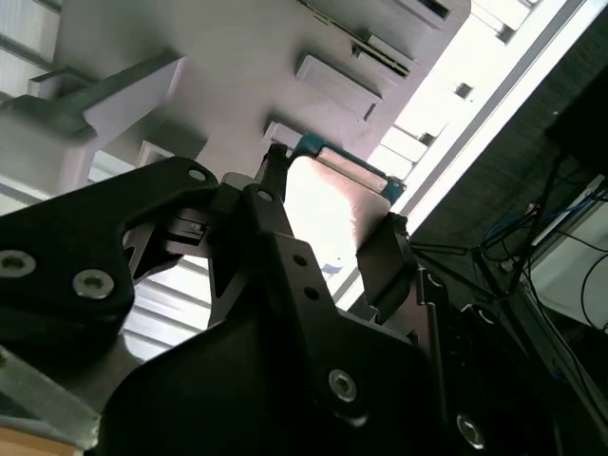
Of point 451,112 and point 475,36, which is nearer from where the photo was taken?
point 475,36

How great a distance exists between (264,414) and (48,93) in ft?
0.820

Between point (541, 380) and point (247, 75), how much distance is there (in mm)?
229

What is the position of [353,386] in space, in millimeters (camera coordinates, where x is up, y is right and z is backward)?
(-27, 9, -64)

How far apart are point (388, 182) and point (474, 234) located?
1314 millimetres

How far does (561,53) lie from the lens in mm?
240

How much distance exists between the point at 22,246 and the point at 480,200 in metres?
1.350

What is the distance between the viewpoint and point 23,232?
0.216 feet

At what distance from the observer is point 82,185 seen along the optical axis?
146mm

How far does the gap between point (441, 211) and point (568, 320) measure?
72.6 centimetres

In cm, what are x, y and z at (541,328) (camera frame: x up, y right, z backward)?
(-28.7, 67.3, -105.1)

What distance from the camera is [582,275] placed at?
1233mm

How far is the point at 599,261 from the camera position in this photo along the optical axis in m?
1.196

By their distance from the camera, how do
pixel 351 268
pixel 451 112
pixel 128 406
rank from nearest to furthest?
pixel 128 406 < pixel 451 112 < pixel 351 268

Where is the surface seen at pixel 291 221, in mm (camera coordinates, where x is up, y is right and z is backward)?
(2, -4, -147)

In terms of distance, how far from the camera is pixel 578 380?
951 millimetres

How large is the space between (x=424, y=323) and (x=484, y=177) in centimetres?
125.4

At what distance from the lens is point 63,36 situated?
239mm

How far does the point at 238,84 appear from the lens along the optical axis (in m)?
0.251

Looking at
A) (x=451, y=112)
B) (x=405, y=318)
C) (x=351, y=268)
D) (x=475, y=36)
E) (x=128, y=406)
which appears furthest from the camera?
(x=351, y=268)

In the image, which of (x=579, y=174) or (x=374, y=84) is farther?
(x=579, y=174)

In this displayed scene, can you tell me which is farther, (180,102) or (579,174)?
(579,174)

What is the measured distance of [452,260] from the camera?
129.5 cm
